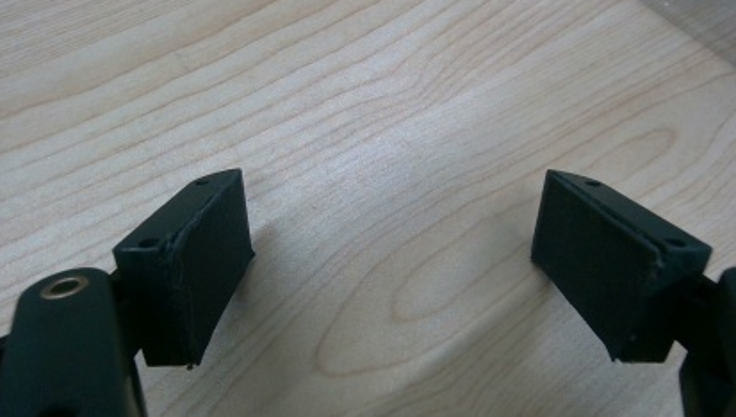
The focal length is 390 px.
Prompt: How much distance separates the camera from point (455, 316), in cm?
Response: Roughly 10 cm from the viewpoint.

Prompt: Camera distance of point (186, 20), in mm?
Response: I'd estimate 146 mm.

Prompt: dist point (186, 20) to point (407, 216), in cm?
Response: I'd say 11 cm.

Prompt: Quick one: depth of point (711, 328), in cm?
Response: Estimated at 6 cm.

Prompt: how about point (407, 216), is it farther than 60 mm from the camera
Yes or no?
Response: yes

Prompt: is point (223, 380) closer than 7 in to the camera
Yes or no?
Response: yes

